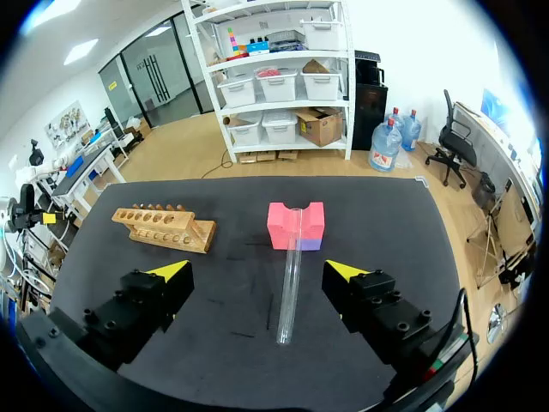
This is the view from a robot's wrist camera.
Determine the additional camera distance of the spot at pixel 151,164 over the spot at pixel 204,213. (in m) Reply in plain English. -> Around 1.91 meters deeper.
Seen from the camera, which is farther off, the spot at pixel 325,299 or the spot at pixel 137,69? Reply in plain English. -> Farther: the spot at pixel 137,69
Let me know the depth of the spot at pixel 271,148. (in m) Reply in plain English. -> Its depth is about 1.63 meters.
Tell which is farther away: the spot at pixel 196,110 or the spot at pixel 292,160. Reply in plain English. -> The spot at pixel 196,110.
